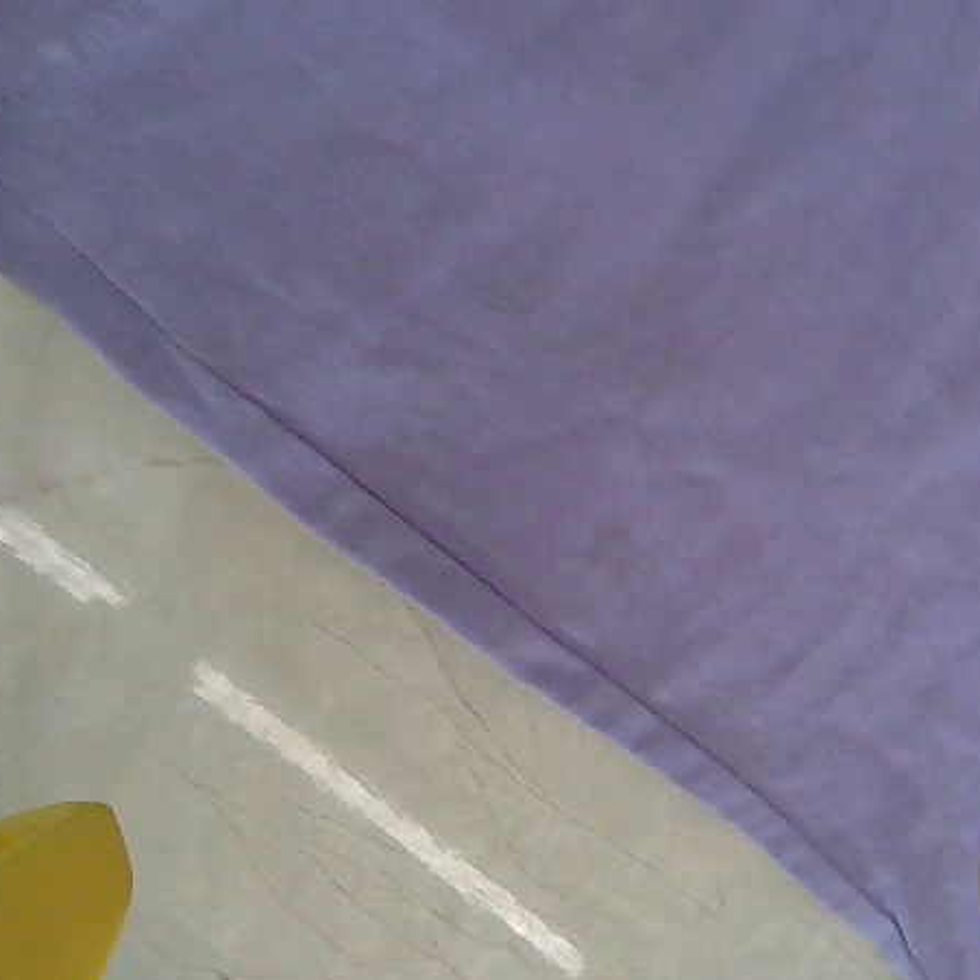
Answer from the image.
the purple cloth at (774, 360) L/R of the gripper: right
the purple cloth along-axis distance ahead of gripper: 9.5 centimeters
